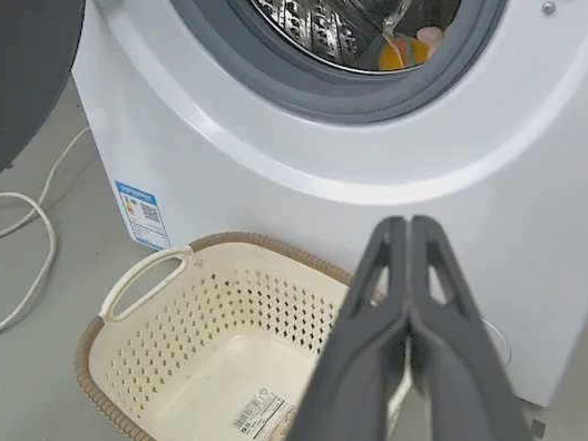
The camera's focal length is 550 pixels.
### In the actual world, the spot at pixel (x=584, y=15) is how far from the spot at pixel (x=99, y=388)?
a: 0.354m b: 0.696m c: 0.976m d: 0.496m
d

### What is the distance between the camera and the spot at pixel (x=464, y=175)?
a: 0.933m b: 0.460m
b

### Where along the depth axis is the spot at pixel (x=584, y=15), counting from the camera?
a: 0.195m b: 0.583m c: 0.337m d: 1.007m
c

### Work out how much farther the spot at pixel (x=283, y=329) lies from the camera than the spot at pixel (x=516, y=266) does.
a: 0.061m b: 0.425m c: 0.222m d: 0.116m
c

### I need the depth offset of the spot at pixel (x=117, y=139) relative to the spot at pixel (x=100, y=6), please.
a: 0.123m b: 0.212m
a

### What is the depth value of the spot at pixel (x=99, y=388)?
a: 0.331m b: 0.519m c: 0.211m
b

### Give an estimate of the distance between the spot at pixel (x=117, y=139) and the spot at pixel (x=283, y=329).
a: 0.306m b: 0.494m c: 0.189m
a

